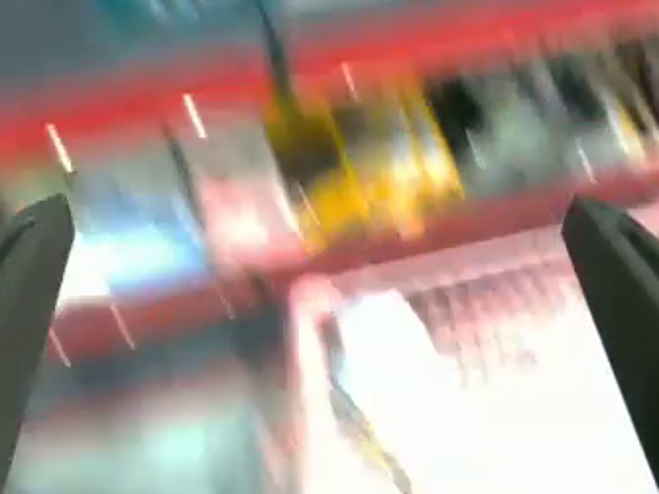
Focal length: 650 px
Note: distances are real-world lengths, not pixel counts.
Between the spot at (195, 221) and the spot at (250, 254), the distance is 76 millimetres.
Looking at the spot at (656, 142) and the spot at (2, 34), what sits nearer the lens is the spot at (2, 34).
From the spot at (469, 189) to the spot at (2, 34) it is 595 millimetres.
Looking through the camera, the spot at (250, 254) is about 765 millimetres away.
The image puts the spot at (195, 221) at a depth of 755 millimetres.
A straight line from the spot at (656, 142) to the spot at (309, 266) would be 526 millimetres long.
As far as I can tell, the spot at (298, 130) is 819 millimetres from the camera.
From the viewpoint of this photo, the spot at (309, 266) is 816 millimetres away.
